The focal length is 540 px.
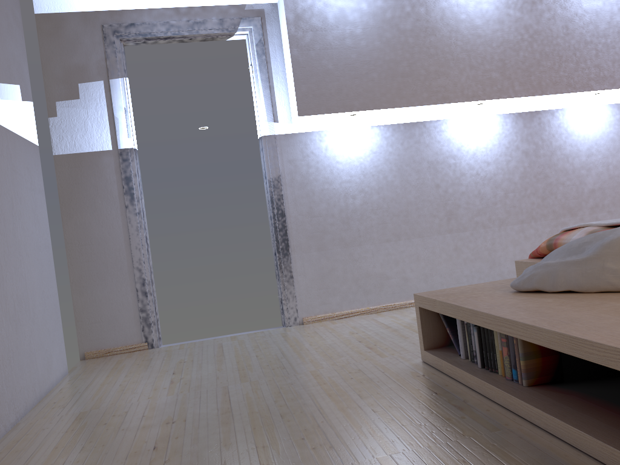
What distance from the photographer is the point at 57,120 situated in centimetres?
340

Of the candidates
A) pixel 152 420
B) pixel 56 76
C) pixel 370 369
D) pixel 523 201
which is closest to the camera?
pixel 152 420

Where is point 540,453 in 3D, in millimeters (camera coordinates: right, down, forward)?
(601, 576, 1397)

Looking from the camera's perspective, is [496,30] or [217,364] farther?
[496,30]

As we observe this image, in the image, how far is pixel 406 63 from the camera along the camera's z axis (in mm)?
3604

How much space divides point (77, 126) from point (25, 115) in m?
0.53

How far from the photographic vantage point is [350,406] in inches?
76.2

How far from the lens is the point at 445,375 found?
2.16 metres

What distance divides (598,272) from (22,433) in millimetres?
2241

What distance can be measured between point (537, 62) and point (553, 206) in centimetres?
106

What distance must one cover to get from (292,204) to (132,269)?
3.71ft

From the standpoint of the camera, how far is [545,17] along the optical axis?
3.80 m

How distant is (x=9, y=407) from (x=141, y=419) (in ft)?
1.90

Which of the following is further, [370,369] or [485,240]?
[485,240]

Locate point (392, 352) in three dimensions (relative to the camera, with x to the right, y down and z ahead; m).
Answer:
(0.40, 0.59, 2.62)

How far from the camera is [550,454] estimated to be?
1.39 m

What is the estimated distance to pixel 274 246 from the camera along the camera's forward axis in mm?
3677

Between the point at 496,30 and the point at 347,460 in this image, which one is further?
the point at 496,30

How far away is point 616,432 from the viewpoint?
1339 millimetres

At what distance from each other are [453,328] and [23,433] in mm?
1780

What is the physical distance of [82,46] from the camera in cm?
343

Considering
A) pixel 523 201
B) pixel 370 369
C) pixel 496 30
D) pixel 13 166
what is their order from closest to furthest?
1. pixel 370 369
2. pixel 13 166
3. pixel 496 30
4. pixel 523 201

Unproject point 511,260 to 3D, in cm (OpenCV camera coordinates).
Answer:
(149, 20, 397)
